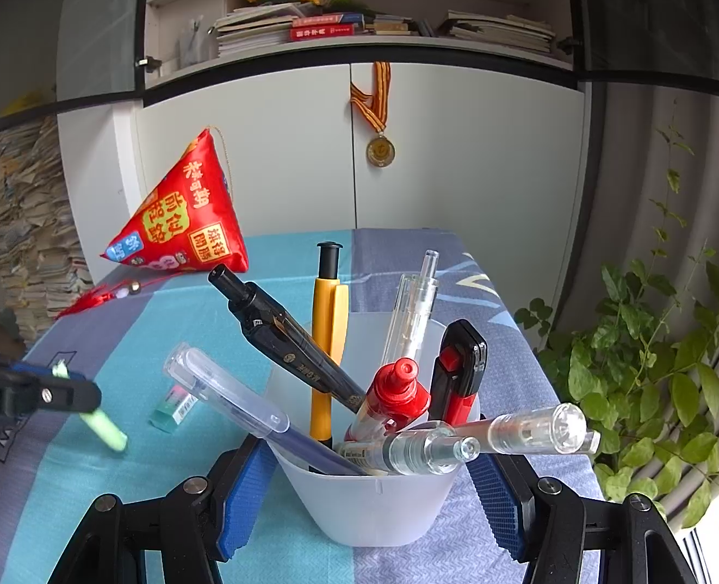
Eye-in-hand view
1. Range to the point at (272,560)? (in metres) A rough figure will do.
Approximately 0.12 m.
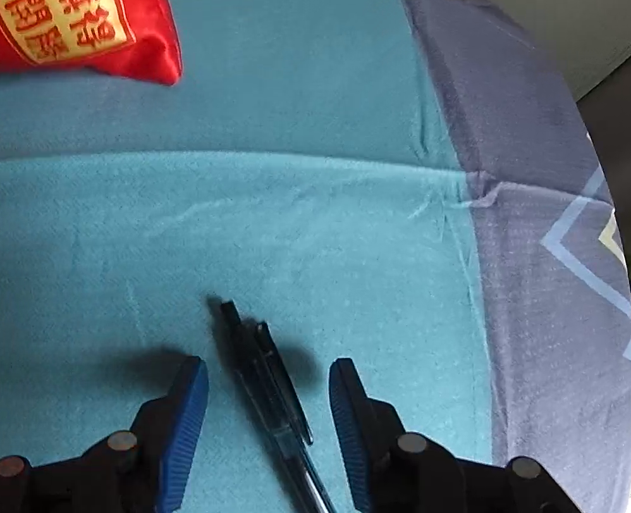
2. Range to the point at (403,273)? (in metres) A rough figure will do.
Approximately 0.15 m.
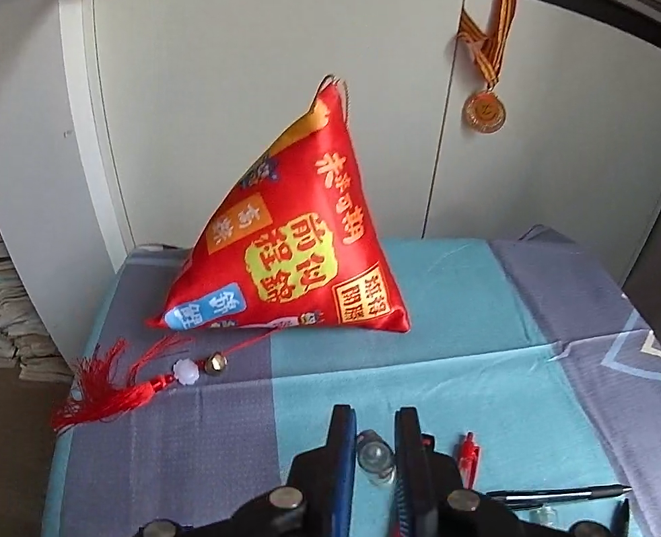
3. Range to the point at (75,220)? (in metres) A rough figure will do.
Approximately 0.57 m.
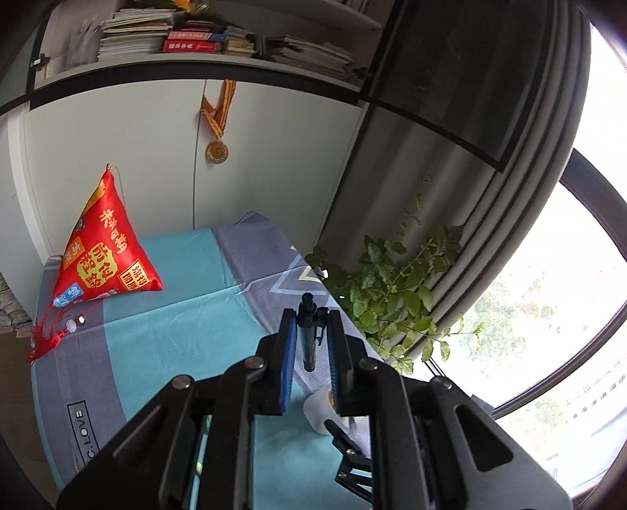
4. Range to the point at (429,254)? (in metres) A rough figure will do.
Approximately 0.67 m.
